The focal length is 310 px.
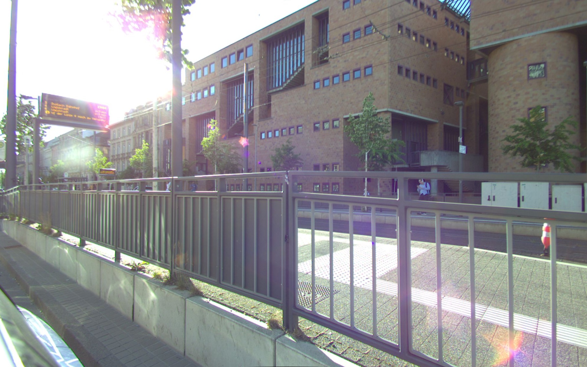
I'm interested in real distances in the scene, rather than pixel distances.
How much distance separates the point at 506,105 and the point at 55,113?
2912cm

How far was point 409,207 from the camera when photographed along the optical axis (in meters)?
14.1

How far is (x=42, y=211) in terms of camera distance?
6.47 meters

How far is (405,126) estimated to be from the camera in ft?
102

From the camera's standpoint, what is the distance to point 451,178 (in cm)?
3165

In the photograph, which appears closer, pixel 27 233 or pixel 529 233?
pixel 27 233

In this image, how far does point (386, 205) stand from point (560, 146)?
12436mm

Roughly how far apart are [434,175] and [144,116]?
53.7m

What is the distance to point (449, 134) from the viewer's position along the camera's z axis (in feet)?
119

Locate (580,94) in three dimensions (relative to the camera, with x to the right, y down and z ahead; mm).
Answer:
(22107, -6473, 23117)

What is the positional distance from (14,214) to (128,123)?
211 feet

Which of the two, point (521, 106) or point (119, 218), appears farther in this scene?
point (521, 106)

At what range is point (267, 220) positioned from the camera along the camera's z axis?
1347cm

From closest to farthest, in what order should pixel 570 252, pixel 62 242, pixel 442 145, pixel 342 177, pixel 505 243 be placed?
pixel 62 242 → pixel 570 252 → pixel 505 243 → pixel 342 177 → pixel 442 145

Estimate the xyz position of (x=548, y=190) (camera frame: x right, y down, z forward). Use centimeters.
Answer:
(910, 28, 1069)

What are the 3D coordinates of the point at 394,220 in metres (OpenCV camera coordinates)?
(3.97, 1.38, 11.47)

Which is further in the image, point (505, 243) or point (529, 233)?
point (529, 233)

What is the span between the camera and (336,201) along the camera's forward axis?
1653 centimetres

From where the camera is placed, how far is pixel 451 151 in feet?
99.2

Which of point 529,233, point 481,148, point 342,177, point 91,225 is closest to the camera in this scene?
point 91,225

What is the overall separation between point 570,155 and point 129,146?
230ft

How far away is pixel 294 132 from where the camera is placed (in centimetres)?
3468

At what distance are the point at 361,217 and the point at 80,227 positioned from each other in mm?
9824
